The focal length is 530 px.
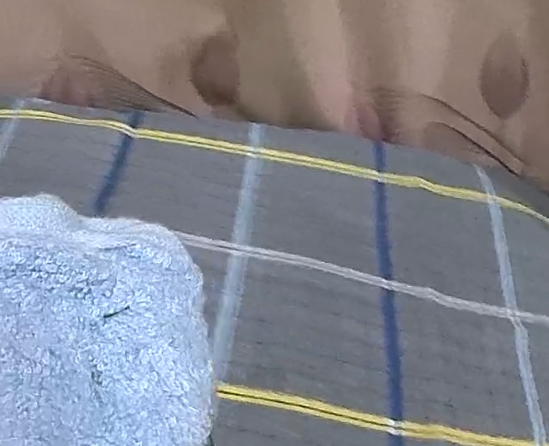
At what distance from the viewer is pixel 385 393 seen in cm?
28.6

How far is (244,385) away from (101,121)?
26.7cm

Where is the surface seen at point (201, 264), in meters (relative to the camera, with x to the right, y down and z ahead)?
(-0.047, 0.026, 0.333)

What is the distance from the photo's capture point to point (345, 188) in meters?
0.417

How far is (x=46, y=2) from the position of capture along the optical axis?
40.4cm

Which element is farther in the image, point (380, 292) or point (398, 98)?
point (398, 98)

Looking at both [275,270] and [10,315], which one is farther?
[275,270]

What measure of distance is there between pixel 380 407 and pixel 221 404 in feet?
0.295

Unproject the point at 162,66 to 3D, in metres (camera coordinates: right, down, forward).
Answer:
(-0.092, -0.138, 0.440)

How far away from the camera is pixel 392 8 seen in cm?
41.0

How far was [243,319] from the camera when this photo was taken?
0.305 meters

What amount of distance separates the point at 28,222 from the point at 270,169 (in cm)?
32.6

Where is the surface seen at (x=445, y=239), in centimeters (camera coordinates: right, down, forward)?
(13.5, 1.0, 39.8)

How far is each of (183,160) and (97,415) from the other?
344mm

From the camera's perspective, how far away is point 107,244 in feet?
0.358

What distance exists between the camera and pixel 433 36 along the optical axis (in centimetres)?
42.5

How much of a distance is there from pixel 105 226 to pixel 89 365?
39mm

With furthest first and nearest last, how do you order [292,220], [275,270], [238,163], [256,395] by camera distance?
[238,163], [292,220], [275,270], [256,395]

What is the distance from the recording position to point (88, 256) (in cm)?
10.2

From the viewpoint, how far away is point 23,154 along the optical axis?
38.8 cm

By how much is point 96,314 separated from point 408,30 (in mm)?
405

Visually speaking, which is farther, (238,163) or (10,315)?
(238,163)

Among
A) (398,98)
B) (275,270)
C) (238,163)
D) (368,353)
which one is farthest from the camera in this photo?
(398,98)
